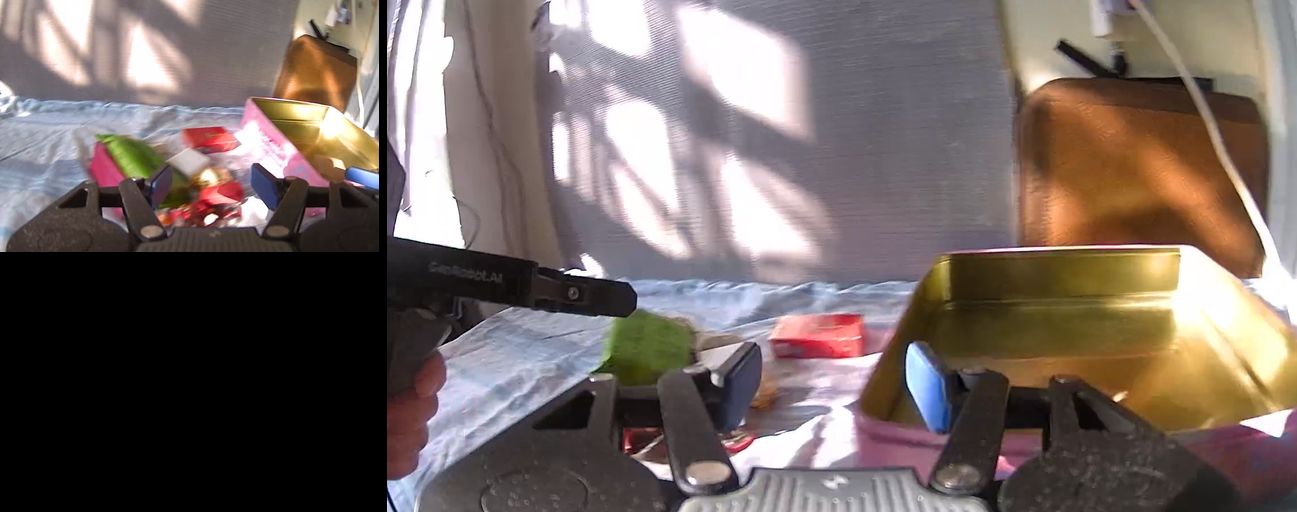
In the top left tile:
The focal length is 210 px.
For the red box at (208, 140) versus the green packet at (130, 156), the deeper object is the red box.
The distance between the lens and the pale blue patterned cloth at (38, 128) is 31.1 cm.
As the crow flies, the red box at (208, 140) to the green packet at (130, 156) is 18.1 cm.
